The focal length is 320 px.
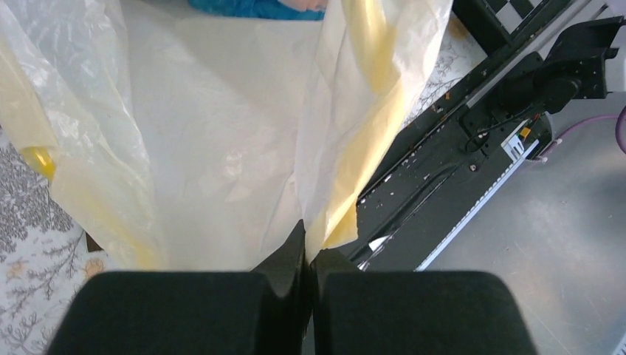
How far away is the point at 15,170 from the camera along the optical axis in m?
0.320

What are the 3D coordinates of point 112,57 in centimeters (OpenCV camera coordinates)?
(-21.5, -13.1, 33.4)

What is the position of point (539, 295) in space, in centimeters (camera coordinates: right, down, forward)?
(34.1, 17.4, 47.7)

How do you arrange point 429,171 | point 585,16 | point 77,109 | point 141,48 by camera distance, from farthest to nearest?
point 585,16
point 429,171
point 141,48
point 77,109

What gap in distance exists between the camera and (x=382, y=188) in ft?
1.397

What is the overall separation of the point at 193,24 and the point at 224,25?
0.116 ft

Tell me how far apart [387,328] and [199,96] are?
37.6 cm

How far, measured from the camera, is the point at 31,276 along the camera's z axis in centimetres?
31.5

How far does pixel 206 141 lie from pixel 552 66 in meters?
0.417

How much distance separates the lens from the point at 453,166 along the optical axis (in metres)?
0.456

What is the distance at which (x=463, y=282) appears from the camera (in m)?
0.034

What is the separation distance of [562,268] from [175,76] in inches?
24.36

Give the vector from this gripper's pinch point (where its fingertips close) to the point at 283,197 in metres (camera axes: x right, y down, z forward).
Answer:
(-0.034, 0.001, 0.223)

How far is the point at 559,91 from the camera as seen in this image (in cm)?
38.1

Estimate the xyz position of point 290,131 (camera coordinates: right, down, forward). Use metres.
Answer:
(-0.029, -0.060, 0.382)

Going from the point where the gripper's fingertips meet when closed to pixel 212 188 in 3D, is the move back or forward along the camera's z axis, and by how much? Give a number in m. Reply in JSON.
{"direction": "forward", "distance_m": 0.204}

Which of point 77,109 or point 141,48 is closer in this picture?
point 77,109

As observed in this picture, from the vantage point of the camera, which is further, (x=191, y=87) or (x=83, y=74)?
(x=191, y=87)

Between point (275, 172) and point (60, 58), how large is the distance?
9.20 inches

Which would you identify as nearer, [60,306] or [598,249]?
[60,306]

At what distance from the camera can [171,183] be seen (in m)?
0.344

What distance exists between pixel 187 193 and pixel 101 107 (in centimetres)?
11.9

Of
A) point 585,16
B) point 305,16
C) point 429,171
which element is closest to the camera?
point 305,16

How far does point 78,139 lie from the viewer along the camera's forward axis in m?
0.289

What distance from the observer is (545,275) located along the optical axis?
0.483m

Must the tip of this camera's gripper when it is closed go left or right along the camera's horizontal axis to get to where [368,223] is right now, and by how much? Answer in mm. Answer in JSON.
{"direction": "right", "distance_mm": 73}

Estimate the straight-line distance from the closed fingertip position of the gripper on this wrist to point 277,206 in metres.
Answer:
0.225
